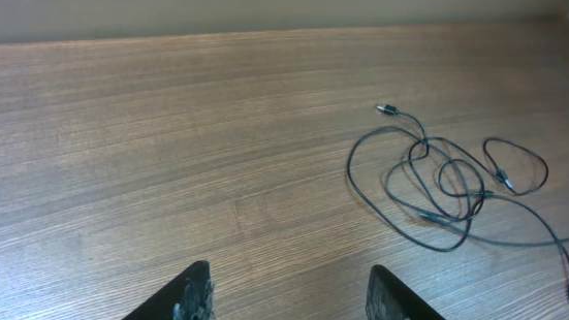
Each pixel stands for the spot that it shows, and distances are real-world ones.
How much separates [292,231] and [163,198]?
0.510 feet

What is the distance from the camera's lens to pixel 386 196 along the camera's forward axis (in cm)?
45.5

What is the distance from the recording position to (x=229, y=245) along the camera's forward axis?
14.95 inches

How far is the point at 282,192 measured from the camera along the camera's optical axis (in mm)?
425

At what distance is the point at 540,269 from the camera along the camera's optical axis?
0.45 meters

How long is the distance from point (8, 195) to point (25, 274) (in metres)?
0.09

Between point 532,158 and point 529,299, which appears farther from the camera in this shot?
point 532,158

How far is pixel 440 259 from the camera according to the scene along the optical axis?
427 mm

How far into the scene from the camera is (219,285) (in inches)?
14.06

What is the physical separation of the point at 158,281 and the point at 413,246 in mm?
309

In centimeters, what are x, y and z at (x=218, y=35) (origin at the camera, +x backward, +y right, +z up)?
(-53.1, -10.4, 19.6)

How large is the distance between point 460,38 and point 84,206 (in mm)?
724

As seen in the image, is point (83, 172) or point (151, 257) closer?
point (151, 257)

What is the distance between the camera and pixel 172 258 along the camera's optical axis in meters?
0.36

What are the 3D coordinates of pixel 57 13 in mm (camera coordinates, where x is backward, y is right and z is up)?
(-441, -296, 191)

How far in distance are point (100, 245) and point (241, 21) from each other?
1.272ft

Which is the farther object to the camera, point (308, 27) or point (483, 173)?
point (308, 27)

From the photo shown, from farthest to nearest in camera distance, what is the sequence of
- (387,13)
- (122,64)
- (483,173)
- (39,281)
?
1. (387,13)
2. (483,173)
3. (122,64)
4. (39,281)

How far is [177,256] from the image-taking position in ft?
1.19

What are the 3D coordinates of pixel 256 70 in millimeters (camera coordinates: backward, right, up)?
(-513, -42, 136)

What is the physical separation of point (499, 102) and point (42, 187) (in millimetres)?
717

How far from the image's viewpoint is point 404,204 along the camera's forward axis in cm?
45.5

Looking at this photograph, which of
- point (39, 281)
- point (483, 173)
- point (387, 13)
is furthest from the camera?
point (387, 13)
